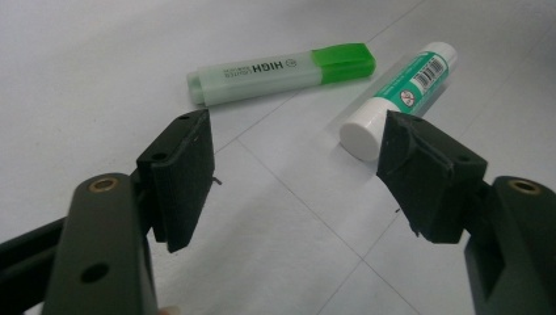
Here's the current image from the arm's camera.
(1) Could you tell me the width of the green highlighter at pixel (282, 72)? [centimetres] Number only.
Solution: 2.2
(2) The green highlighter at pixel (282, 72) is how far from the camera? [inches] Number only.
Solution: 6.9
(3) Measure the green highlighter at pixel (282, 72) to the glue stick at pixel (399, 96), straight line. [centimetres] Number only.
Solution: 6.9
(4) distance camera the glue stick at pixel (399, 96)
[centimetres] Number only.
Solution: 15.5
